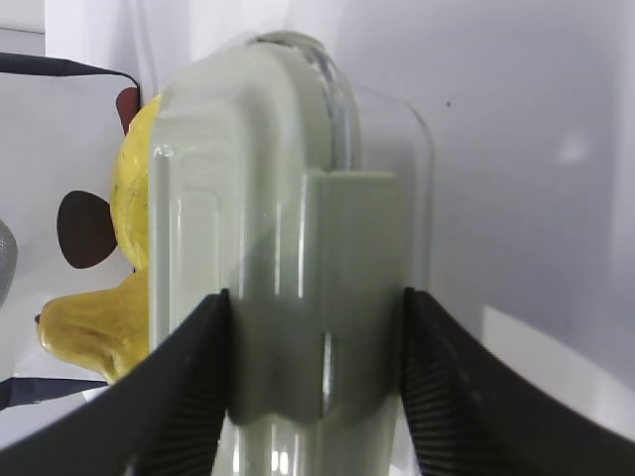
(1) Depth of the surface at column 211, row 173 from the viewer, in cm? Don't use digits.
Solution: Thirteen centimetres
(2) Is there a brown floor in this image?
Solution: No
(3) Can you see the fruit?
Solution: Yes
